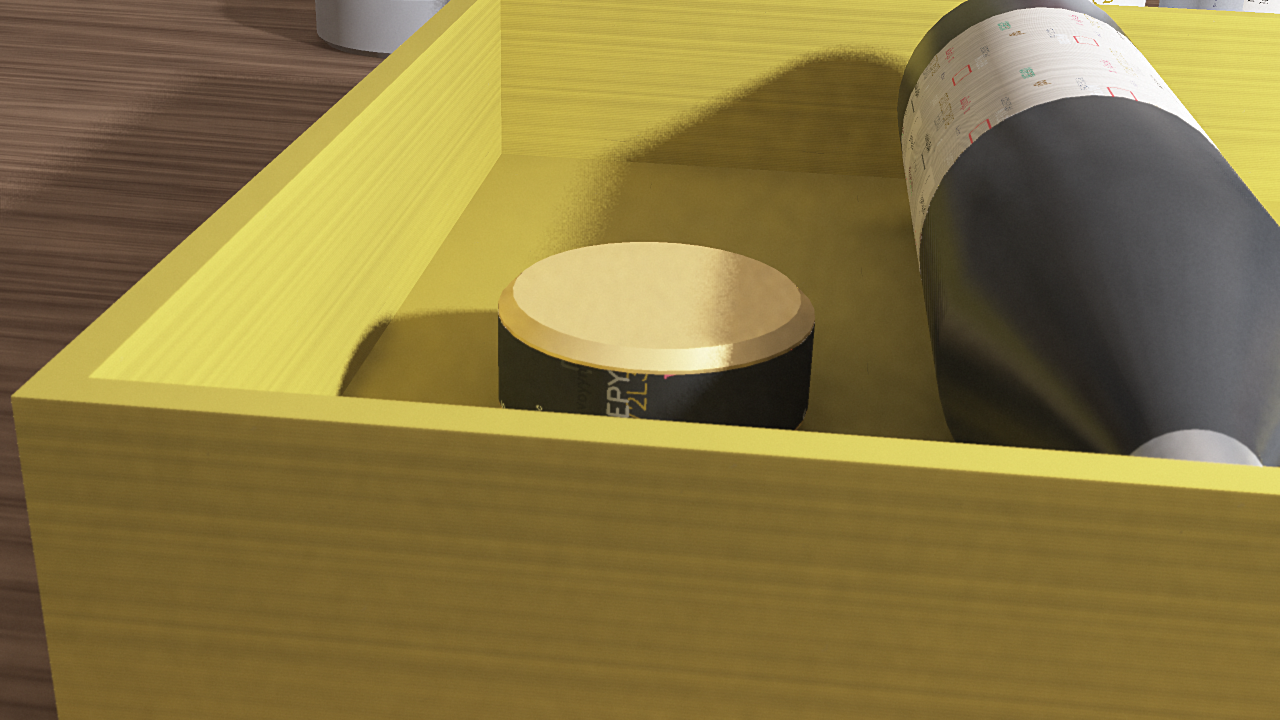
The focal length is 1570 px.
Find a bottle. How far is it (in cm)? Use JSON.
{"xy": [1084, 245], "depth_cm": 33.8}
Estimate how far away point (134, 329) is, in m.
0.294
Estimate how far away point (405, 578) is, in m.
0.273
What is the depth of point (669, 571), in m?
0.266
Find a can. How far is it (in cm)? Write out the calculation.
Pixel: (657, 337)
Endpoints: (498, 319), (812, 342)
Size in the image = sqrt((812 - 498)**2 + (342 - 319)**2) = 315 px
Real size ~ 8.2 cm
Distance = focal length * real size / size in the image = 1570 * 8.2 / 315 = 40.9 cm
